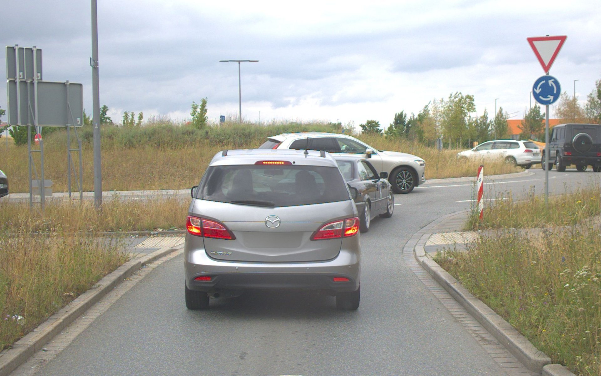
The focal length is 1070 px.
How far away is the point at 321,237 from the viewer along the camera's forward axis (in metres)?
9.89

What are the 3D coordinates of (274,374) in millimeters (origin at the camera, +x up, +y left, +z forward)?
(-1370, 175, 7781)

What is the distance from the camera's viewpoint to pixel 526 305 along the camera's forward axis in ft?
28.9

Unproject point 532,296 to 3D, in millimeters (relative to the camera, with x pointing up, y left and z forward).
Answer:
(-983, -2068, 9461)

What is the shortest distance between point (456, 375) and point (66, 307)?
4.11 m

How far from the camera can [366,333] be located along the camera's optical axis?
958 centimetres

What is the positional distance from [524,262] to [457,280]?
69.5 inches

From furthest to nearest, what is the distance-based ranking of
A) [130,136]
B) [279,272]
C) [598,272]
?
[130,136] > [279,272] > [598,272]

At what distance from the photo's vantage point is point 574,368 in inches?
297

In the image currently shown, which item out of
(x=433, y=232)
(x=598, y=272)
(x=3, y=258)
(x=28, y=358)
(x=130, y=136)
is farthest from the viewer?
(x=130, y=136)

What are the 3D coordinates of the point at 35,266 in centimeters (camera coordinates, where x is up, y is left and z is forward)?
(-75, 241, 983)

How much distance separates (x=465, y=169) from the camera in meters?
36.0

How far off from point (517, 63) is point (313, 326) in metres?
12.7

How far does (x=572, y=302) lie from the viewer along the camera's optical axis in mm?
8820

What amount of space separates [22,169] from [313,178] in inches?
1114

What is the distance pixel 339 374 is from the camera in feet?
25.6

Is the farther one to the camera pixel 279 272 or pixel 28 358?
pixel 279 272

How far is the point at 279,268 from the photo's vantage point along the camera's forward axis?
9.89 meters

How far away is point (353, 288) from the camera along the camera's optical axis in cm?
994

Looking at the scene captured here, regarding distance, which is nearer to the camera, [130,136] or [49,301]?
[49,301]

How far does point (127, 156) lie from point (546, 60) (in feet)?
58.4

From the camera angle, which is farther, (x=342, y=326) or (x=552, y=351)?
(x=342, y=326)

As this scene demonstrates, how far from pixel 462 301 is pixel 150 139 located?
28.2 m
